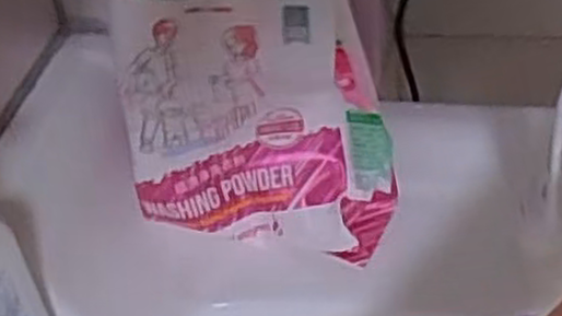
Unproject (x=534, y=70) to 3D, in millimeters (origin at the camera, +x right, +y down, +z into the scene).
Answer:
(256, -88, 865)

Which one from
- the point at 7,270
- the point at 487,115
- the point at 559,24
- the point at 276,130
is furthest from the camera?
the point at 559,24

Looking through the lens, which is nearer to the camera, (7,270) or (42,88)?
(7,270)

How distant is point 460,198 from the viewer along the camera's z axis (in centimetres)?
55.7

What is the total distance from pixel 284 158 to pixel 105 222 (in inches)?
4.62

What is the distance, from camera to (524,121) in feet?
1.909

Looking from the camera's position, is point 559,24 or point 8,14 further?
point 559,24

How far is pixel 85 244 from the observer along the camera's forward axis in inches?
20.35

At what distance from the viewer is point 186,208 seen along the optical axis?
0.521 metres

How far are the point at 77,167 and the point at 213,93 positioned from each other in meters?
0.127

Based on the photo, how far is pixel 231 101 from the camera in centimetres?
47.8

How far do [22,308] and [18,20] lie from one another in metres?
0.212

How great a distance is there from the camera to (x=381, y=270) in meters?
0.528

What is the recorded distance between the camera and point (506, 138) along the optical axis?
0.573 meters

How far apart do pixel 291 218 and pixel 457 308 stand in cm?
11.3

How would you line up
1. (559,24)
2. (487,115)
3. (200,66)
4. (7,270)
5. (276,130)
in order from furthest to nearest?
(559,24) > (487,115) > (276,130) > (200,66) > (7,270)

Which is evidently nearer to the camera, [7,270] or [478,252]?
[7,270]

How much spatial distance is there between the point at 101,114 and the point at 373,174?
189 millimetres

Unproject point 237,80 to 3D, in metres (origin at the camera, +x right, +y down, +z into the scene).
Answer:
(-0.023, -0.042, 0.463)

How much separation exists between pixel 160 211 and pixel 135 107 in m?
0.078

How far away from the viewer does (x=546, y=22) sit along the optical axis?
0.841 meters

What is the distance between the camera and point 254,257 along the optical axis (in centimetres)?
53.8

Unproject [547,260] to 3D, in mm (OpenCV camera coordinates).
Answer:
(163, 63, 521)
